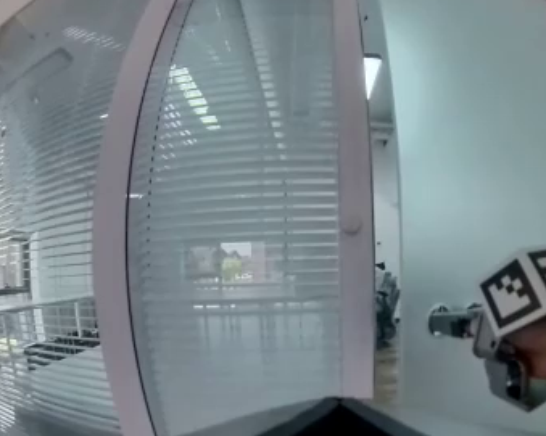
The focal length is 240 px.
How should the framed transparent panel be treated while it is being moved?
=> Move it slowly and avoid impacts
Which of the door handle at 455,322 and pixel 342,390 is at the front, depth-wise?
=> the door handle at 455,322
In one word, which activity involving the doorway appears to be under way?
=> Opening
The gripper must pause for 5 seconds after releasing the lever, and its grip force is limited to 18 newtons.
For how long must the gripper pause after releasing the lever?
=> The gripper must pause for 5 seconds.
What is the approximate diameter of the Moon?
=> About 3,475 kilometres
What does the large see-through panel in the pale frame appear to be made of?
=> Glass, or a similar clear material
